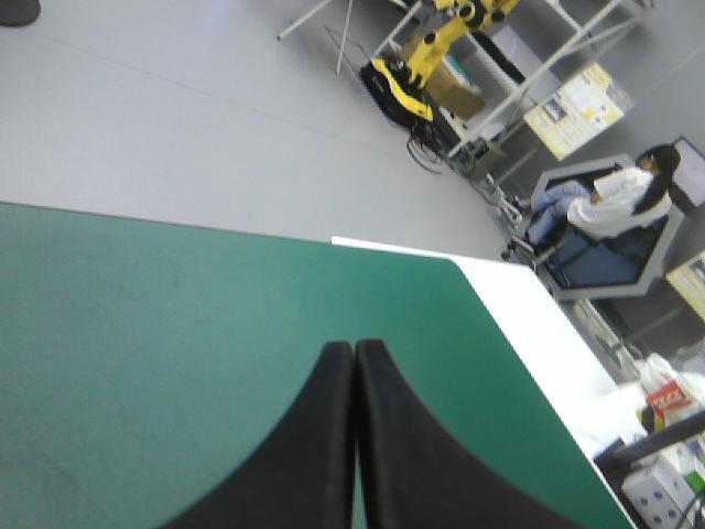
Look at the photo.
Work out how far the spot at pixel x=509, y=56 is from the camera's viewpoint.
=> The spot at pixel x=509, y=56 is at a depth of 454.3 centimetres.
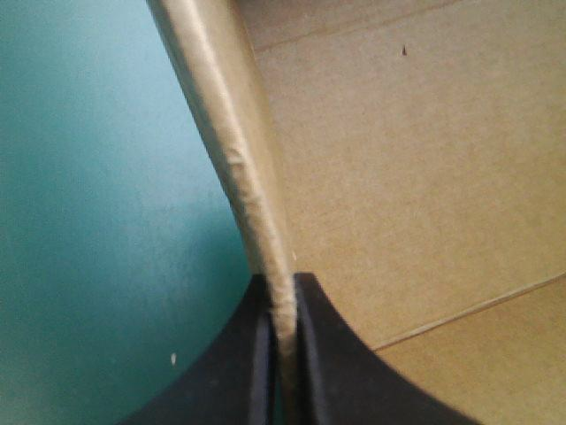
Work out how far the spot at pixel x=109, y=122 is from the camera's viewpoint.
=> The spot at pixel x=109, y=122 is at a depth of 36.0 centimetres.
